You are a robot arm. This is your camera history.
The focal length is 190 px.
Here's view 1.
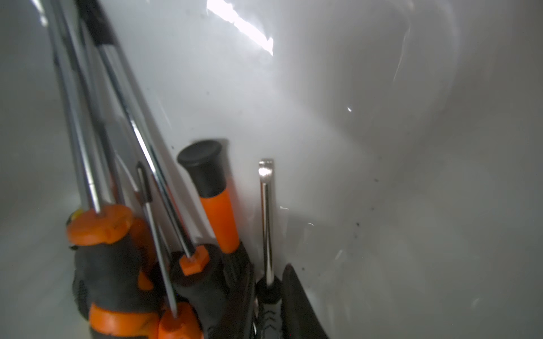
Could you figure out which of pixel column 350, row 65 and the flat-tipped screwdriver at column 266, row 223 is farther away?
The flat-tipped screwdriver at column 266, row 223.
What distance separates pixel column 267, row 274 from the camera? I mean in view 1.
3.3 inches.
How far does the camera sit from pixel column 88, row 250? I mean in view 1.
2.9 inches.
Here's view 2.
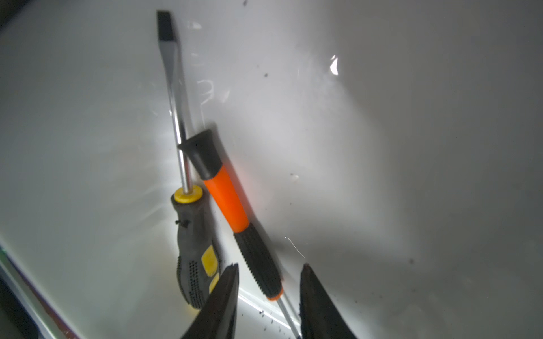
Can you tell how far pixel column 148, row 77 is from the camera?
3.3 inches.
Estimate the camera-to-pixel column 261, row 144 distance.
3.5 inches.
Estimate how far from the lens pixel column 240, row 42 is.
2.9 inches.
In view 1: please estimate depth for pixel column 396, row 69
2.4 inches.
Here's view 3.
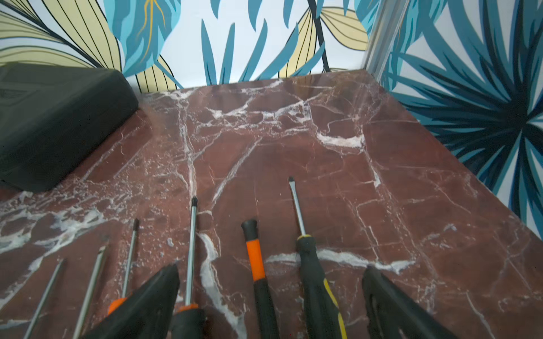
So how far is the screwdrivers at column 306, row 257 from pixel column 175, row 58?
15.8 inches.
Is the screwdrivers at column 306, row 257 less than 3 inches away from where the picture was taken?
No.
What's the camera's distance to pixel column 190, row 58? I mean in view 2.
3.1 inches.
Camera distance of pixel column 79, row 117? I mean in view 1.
2.7 inches.
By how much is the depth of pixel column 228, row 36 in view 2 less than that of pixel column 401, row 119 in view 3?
8.6 inches.
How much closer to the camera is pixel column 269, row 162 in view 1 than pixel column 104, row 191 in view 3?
6.0 inches.
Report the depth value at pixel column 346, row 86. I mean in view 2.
2.8 inches.
